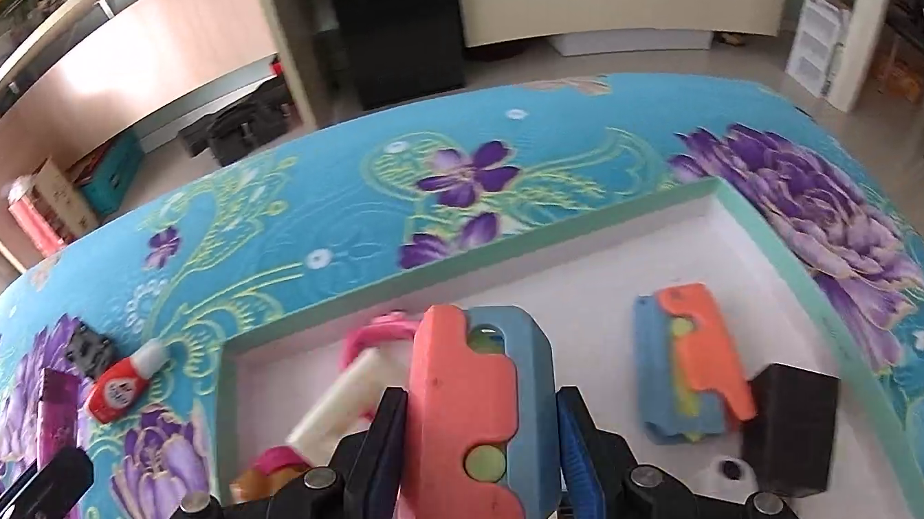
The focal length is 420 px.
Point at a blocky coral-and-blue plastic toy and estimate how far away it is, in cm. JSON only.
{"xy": [480, 417], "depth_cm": 10.3}
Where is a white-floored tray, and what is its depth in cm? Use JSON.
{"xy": [783, 323], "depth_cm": 18.2}
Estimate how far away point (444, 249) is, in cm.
23.7
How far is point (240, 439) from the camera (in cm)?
17.3
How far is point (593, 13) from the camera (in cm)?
105.2
